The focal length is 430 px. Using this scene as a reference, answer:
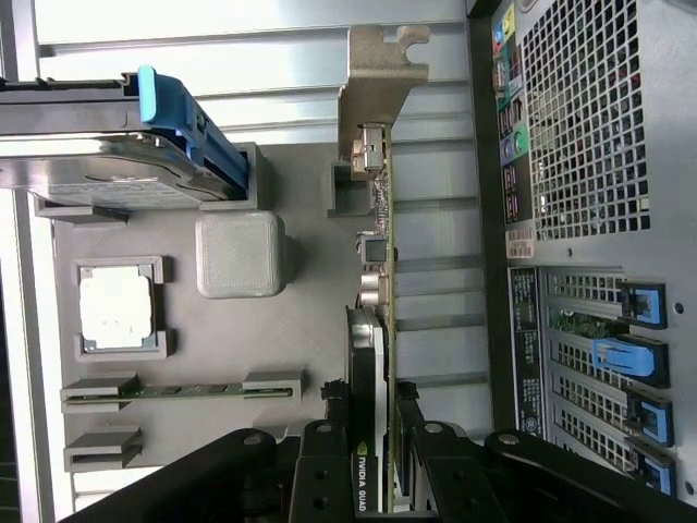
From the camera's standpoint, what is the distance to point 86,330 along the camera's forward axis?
263 millimetres

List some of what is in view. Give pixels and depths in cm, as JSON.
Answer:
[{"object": "gpu", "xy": [366, 348], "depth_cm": 14.5}, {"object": "grey parts tray", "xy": [301, 339], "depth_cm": 28.4}]

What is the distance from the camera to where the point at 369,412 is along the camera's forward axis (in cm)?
14.3

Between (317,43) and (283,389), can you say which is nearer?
(283,389)

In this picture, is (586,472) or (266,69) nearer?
(586,472)

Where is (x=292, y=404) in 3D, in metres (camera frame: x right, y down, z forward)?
(-0.036, 0.091, 0.283)

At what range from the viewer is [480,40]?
271 mm

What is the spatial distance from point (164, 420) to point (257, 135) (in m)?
0.20

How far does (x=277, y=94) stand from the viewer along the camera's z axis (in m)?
0.29

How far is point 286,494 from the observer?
3.91 inches

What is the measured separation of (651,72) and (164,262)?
0.857 ft

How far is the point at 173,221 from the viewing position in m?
0.28

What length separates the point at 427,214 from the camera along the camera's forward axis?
288 millimetres

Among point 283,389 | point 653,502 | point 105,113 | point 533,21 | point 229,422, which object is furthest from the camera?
point 229,422

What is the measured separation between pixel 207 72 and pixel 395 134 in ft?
0.44

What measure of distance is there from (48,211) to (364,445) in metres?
0.22

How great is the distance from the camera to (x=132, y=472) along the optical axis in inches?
11.31

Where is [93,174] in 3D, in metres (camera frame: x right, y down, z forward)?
(-0.099, -0.036, 0.165)
